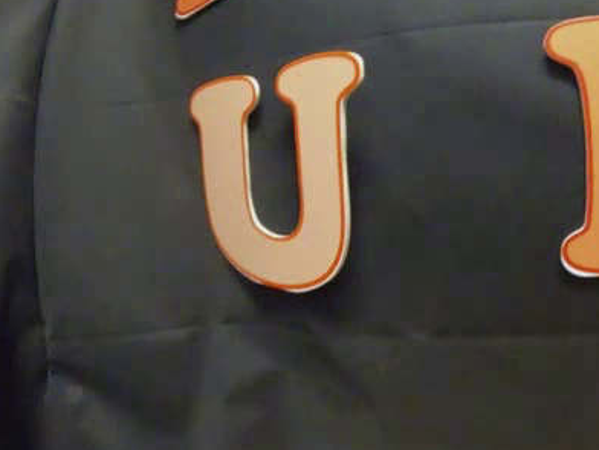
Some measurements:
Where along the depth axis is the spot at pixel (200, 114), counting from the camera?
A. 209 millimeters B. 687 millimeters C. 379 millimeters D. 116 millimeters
B. 687 millimeters

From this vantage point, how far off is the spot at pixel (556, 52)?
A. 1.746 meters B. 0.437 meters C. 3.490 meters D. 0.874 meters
B. 0.437 meters

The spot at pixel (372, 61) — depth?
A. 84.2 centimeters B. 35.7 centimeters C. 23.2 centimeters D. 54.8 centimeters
D. 54.8 centimeters

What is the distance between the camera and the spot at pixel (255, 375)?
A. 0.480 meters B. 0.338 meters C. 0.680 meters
C. 0.680 meters

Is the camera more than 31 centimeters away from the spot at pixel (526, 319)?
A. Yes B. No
A. Yes

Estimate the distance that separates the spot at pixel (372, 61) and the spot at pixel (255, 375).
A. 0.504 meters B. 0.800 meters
A. 0.504 meters

